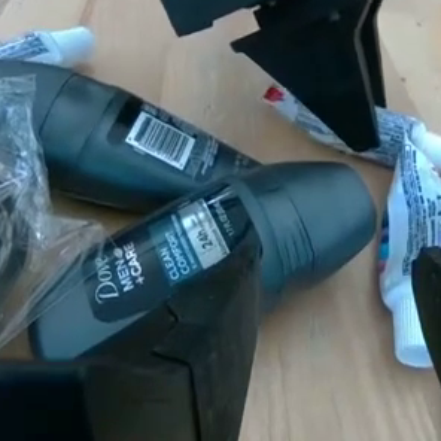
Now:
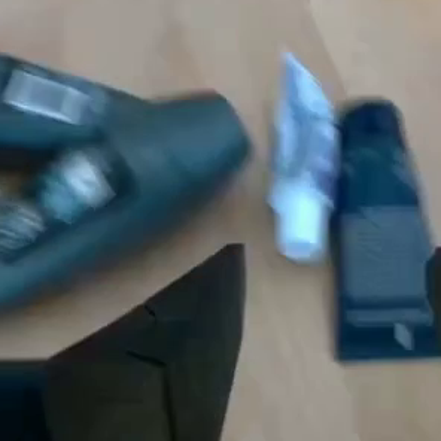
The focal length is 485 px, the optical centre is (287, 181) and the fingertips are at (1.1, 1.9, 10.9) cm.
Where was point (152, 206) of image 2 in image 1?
[266, 275]
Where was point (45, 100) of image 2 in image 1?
[161, 143]
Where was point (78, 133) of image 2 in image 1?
[192, 183]
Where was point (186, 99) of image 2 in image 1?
[316, 165]
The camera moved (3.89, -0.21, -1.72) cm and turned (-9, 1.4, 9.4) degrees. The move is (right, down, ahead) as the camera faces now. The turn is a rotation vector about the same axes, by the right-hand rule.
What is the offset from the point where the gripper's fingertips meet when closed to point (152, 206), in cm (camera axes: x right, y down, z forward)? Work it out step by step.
In image 1: (266, 275)
Lens distortion: small
Corrected for the turn = (266, 275) rotated by (9, -1.4, -9.4) degrees = (264, 201)
Parallax in x = 264 - 152 = 112 px
Pixels from centre = 264 - 287 = -23 px
Depth = (focal length * move right - pixels from centre * move ahead) / parallax = (485 * 3.89 - (-23) * (-1.72)) / 112 = (1886.65 - 39.56) / 112 = 1847.09 / 112 = 16.5 cm
Right of the camera = (x - centre x) * depth / focal length = (152 - 287) * 16.5 / 485 = -4.6 cm
Down from the camera = (y - centre y) * depth / focal length = (206 - 181) * 16.5 / 485 = 0.9 cm
Offset = (right, down, depth) - fingertips = (-4.6, 0.9, 16.5) - (1.1, 1.9, 10.9) = (-5.7, -1.0, 5.6) cm
Between the fingers? no
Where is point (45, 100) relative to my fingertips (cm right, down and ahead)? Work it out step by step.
In image 1: (161, 143)
Lens distortion: small
Corrected for the turn = (161, 143) rotated by (9, -1.4, -9.4) degrees = (134, 88)
Parallax in x = 134 - 45 = 89 px
Pixels from centre = 134 - 287 = -153 px
Depth = (focal length * move right - pixels from centre * move ahead) / parallax = (485 * 3.89 - (-153) * (-1.72)) / 89 = (1886.65 - 263.16) / 89 = 1623.49 / 89 = 18.2 cm
Right of the camera = (x - centre x) * depth / focal length = (45 - 287) * 18.2 / 485 = -9.1 cm
Down from the camera = (y - centre y) * depth / focal length = (100 - 181) * 18.2 / 485 = -3.0 cm
Offset = (right, down, depth) - fingertips = (-9.1, -3.0, 18.2) - (1.1, 1.9, 10.9) = (-10.2, -4.9, 7.3) cm
Between the fingers? no
